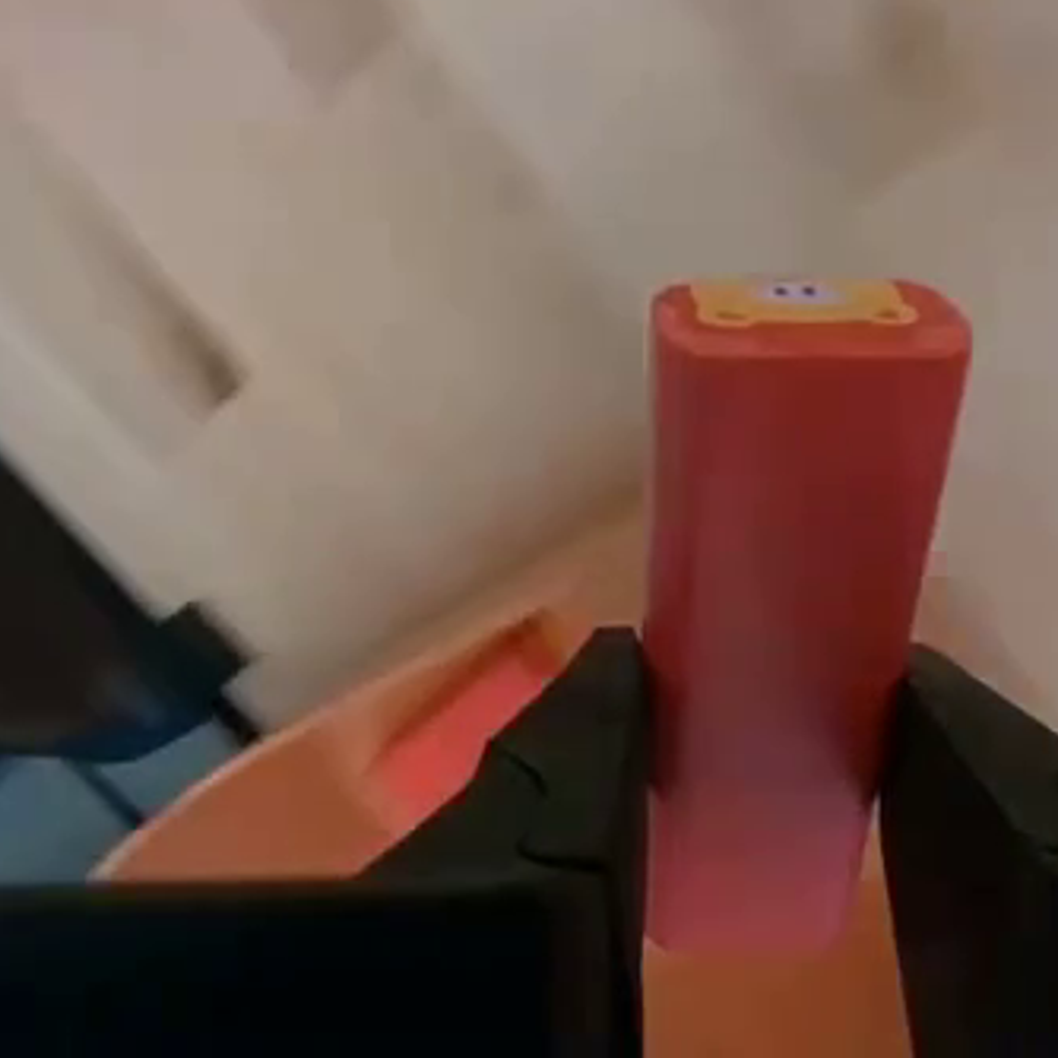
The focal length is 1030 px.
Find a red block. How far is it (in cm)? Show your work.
Pixel: (787, 552)
Edges: (648, 610), (914, 618)
Apparent size = sqrt((914 - 648)**2 + (618 - 610)**2) = 266 px
Actual size ~ 2.2 cm
Depth = focal length * actual size / apparent size = 1030 * 2.2 / 266 = 8.5 cm
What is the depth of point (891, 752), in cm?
9.0
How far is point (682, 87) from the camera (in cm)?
18.3
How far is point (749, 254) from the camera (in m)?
0.195
